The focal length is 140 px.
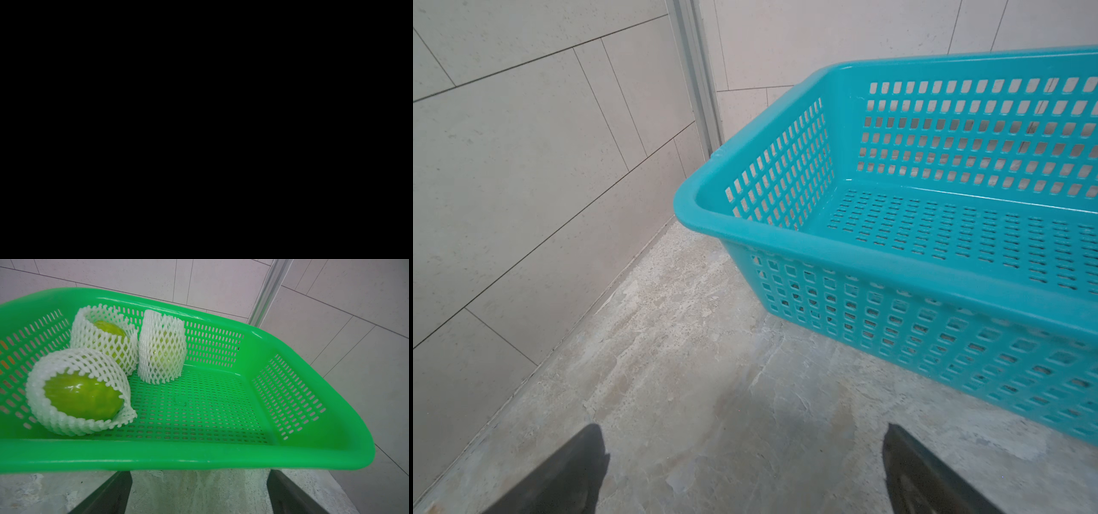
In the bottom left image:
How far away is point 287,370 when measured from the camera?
0.232 m

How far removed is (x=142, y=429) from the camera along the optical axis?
183 mm

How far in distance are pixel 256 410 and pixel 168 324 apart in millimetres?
200

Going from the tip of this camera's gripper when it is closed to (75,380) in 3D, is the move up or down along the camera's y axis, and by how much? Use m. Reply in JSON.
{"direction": "up", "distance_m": 0.062}

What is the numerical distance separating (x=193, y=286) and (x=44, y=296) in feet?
0.991

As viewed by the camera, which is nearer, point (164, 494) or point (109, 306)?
point (164, 494)

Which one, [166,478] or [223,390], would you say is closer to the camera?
[166,478]

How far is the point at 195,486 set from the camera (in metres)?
0.167

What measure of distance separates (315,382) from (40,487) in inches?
12.99

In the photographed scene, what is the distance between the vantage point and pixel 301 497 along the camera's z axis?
0.067 metres

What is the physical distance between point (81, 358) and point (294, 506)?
0.182 m

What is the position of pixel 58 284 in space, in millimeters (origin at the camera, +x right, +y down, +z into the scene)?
(-296, -218, 304)

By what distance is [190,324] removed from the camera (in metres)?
0.260

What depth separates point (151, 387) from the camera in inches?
9.22

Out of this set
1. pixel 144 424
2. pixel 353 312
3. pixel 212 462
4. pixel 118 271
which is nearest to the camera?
pixel 212 462

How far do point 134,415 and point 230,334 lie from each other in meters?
0.221

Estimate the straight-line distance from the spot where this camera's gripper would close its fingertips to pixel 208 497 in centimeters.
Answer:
8.9

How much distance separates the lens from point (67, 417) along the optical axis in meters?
0.125

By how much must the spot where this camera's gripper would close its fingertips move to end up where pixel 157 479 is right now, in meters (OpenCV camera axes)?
(-0.047, 0.040, 0.067)

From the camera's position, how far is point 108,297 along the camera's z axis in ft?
0.747

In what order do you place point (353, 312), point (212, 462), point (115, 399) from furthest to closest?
1. point (353, 312)
2. point (115, 399)
3. point (212, 462)

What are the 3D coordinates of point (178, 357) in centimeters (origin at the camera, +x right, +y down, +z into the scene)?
(-3.1, -5.4, 23.0)

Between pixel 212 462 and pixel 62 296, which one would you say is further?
pixel 62 296

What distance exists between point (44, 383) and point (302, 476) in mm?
317

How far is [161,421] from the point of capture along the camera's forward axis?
19.8cm

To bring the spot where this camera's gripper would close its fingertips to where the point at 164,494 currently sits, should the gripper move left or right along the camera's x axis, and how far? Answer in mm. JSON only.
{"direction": "left", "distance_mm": 37}

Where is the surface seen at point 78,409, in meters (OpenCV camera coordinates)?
(-0.107, 0.013, 0.129)
